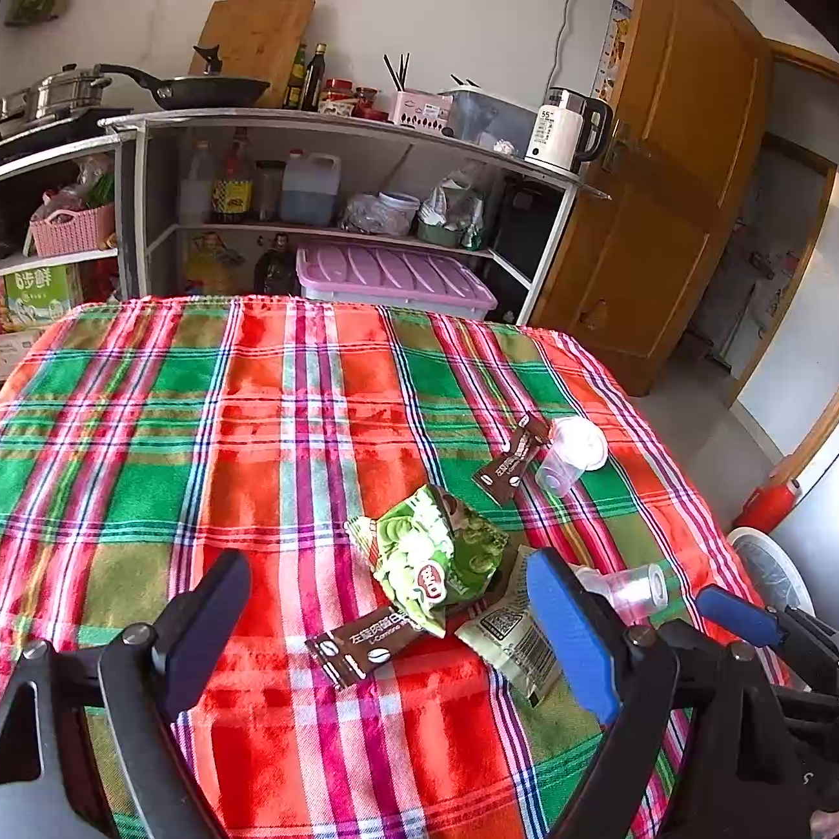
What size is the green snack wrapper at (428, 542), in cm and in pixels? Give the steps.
True span ≈ 5.4 cm
Endpoints: (384, 591), (465, 504)
Span in the image = sqrt((465 - 384)^2 + (591 - 504)^2) = 119 px
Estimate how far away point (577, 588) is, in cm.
8.8
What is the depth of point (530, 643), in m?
0.15
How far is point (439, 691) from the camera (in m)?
0.14
